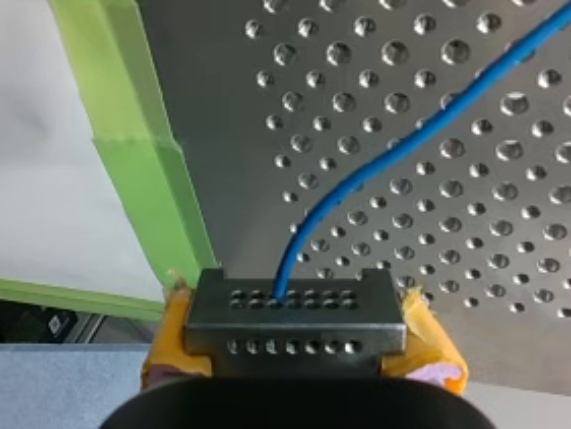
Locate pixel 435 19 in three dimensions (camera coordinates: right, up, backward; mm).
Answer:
(50, 64, -204)

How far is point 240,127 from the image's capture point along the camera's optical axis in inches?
10.23

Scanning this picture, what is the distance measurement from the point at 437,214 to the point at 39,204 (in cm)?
21.8

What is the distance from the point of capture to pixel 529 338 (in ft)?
0.99

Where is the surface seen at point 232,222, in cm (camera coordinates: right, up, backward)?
(-2.6, -0.4, -30.4)

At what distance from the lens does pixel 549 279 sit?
270 mm

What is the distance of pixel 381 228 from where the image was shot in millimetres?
277

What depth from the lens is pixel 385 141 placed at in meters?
0.24

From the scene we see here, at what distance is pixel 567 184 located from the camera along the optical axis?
234 millimetres

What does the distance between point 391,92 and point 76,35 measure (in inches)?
5.08

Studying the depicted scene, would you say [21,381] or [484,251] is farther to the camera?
[21,381]

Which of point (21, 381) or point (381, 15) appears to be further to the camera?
point (21, 381)

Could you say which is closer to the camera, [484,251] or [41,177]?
[484,251]

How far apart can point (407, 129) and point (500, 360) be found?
0.15 meters

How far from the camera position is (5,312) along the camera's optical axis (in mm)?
846

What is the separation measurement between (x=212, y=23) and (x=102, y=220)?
150 mm

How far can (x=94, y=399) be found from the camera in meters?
0.43
